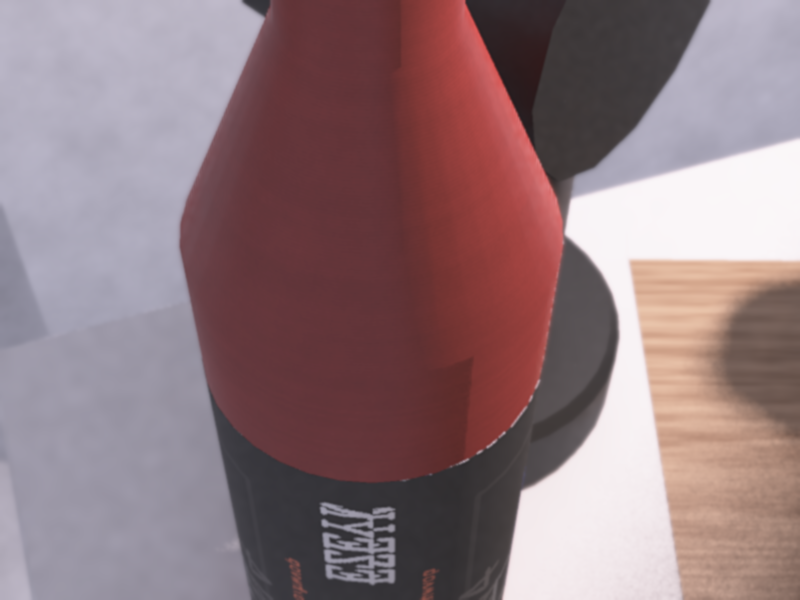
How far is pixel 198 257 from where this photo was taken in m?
0.22

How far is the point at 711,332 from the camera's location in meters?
0.45

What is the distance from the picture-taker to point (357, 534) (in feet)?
0.83

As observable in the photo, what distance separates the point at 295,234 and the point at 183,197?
70.2 centimetres

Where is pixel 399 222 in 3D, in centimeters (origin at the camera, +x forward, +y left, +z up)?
(19.4, 0.0, 1.3)

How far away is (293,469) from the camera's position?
0.24 meters

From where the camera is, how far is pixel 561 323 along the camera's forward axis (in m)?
0.41

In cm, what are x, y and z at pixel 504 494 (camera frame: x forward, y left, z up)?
(26.7, -2.4, -4.5)

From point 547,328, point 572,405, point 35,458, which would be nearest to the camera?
point 547,328

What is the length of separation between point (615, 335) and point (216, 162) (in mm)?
229

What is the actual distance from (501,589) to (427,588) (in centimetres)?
5.2

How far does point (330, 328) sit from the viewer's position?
20.3 centimetres

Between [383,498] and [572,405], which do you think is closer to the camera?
[383,498]

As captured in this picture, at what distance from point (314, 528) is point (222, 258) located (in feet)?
0.24

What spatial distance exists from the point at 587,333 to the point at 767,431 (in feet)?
0.26

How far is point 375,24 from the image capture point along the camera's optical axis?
176 mm

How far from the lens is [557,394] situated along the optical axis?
15.33 inches

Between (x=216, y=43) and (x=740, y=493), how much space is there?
1.683 feet

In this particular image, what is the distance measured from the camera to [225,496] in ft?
1.32

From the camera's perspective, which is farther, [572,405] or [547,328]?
[572,405]

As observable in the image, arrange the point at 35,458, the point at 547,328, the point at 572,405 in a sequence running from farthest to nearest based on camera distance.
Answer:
1. the point at 35,458
2. the point at 572,405
3. the point at 547,328

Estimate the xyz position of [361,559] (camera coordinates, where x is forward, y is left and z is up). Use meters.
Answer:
(0.260, 0.009, -0.058)
